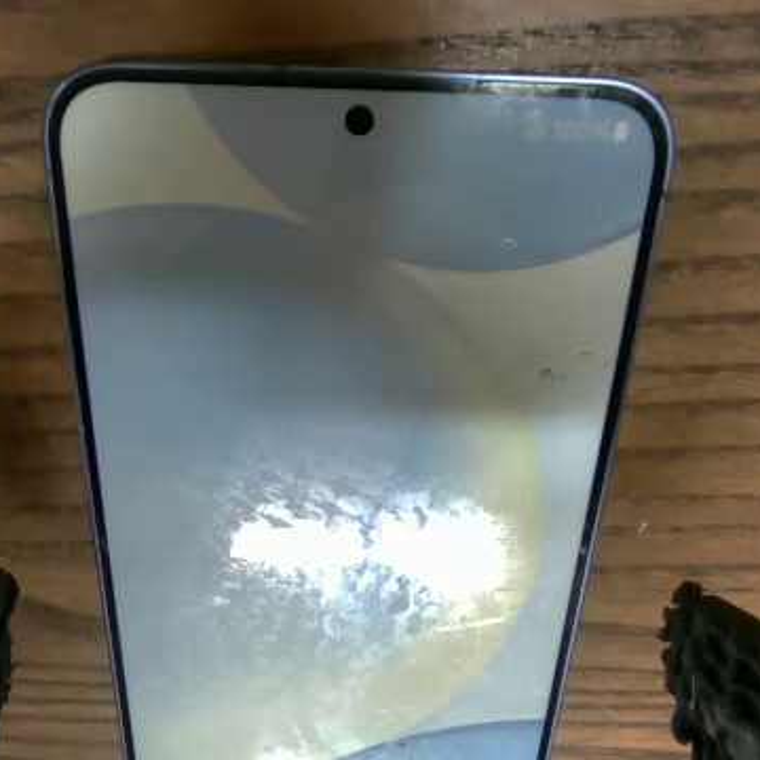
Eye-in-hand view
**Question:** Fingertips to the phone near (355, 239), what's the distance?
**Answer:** approx. 2.1 in

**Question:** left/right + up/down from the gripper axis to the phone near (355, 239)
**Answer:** right by 0.1 in and up by 1.9 in

